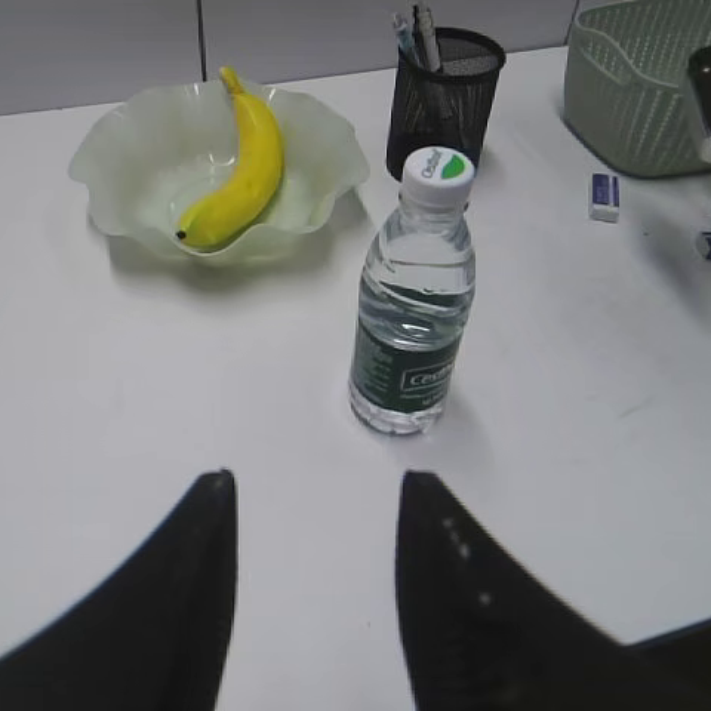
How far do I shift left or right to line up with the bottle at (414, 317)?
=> Right by 53 millimeters.
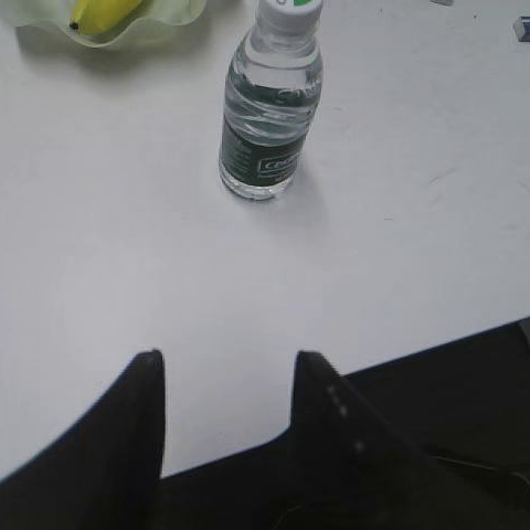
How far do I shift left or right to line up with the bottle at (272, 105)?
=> Right by 28 millimeters.
